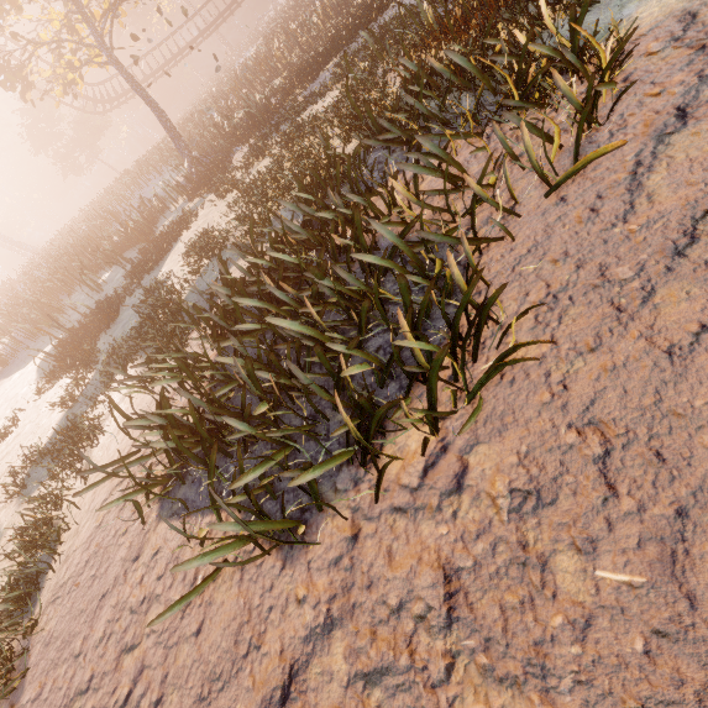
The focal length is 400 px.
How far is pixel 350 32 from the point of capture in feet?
52.0

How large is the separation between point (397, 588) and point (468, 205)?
3.61 m

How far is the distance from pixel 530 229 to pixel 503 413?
1.76 metres

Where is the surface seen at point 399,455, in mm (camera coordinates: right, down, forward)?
(342, 743, 2870)

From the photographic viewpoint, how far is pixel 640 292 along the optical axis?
238 cm

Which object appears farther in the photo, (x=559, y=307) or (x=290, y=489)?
(x=290, y=489)

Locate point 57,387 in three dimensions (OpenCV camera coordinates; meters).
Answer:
(-8.42, 0.96, 11.62)

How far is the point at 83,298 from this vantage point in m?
17.0

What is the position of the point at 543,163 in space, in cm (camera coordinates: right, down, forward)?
(179, -179, 368)

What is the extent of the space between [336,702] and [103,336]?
41.3 feet

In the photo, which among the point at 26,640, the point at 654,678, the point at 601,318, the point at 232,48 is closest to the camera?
the point at 654,678

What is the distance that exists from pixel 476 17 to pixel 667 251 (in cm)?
669

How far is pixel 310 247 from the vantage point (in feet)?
19.6

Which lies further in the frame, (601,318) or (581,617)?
(601,318)

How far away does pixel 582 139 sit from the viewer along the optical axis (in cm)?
363

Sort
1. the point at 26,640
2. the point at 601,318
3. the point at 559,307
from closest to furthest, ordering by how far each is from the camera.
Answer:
the point at 601,318 < the point at 559,307 < the point at 26,640

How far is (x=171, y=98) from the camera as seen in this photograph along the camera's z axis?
74.8 metres

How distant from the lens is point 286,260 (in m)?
5.40

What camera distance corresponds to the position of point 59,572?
5371mm

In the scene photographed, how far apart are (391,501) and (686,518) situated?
161 centimetres

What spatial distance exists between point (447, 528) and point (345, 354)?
156 centimetres

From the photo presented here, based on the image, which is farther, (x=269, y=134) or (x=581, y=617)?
(x=269, y=134)

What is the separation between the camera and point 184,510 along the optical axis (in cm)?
434
